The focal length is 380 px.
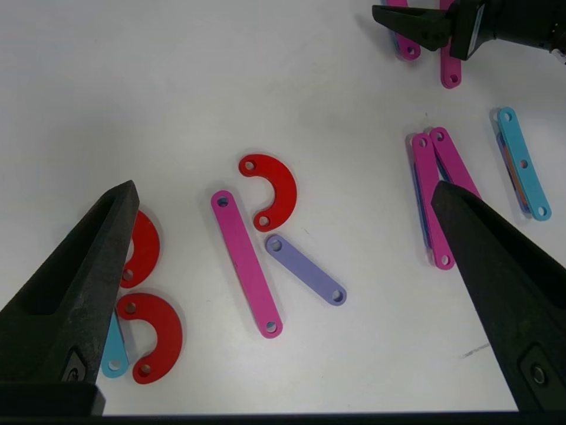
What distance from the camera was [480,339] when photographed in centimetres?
37.5

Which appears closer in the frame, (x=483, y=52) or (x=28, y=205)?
(x=28, y=205)

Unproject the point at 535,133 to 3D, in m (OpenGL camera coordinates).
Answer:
(0.264, 0.084, -0.414)

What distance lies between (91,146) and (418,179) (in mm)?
296

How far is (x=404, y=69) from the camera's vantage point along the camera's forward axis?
0.39 m

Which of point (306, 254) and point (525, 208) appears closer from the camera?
point (306, 254)

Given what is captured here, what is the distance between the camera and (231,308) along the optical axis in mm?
322

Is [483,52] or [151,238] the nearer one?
[151,238]

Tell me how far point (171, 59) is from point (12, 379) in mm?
322

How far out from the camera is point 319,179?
352mm

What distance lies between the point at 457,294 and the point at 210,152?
0.27m

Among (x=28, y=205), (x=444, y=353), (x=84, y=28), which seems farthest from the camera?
(x=444, y=353)

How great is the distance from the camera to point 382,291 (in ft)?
1.17

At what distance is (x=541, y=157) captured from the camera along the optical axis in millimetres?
412

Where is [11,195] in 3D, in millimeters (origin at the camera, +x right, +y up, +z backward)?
(-218, 14, -290)

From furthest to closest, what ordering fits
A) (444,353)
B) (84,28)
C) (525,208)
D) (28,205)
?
(525,208) > (444,353) > (84,28) > (28,205)

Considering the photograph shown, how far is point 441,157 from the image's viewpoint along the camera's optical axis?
1.226 ft

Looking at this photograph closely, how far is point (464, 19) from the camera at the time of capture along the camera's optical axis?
31.3cm

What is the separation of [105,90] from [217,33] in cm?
11.3

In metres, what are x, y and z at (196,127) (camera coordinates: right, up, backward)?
(-0.076, 0.075, -0.331)

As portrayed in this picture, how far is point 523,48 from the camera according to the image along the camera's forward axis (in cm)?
42.2

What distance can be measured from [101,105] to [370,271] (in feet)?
0.92

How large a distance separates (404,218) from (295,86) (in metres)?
0.16
